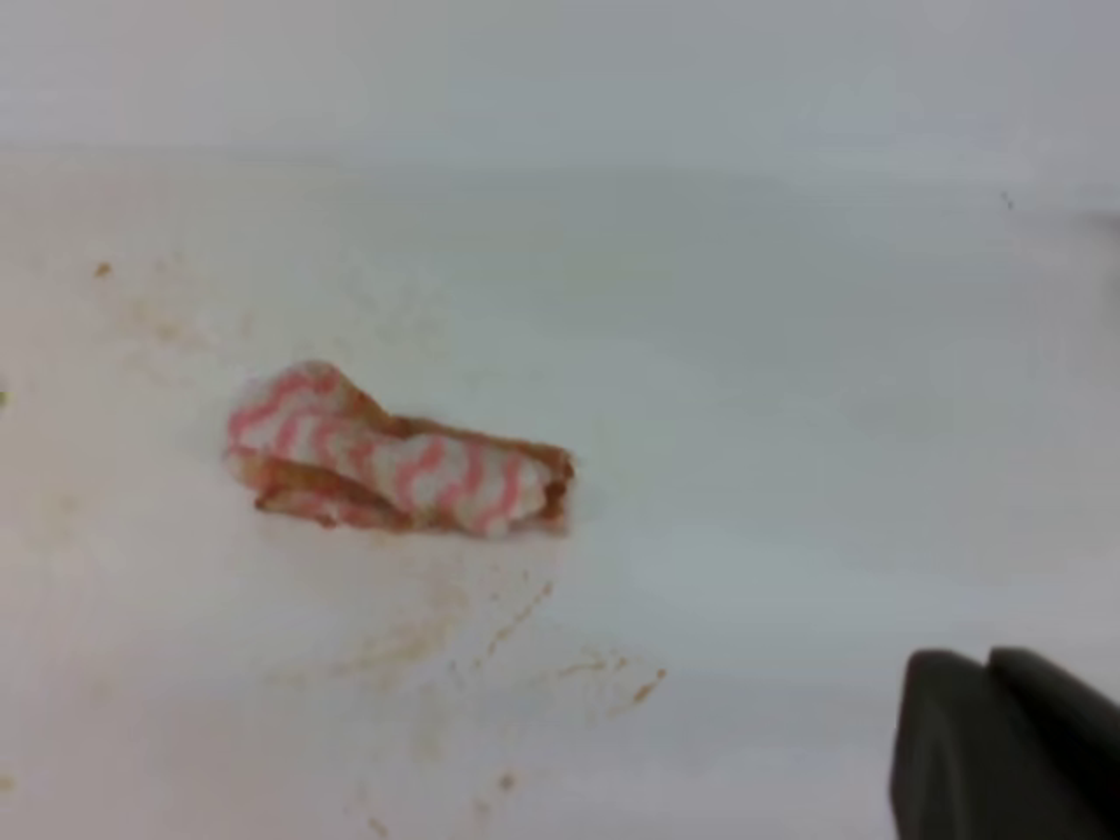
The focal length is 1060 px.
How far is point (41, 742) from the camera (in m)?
0.28
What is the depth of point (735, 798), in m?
0.28
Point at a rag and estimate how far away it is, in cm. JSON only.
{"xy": [394, 459], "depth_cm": 32.8}
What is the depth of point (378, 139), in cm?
55.5
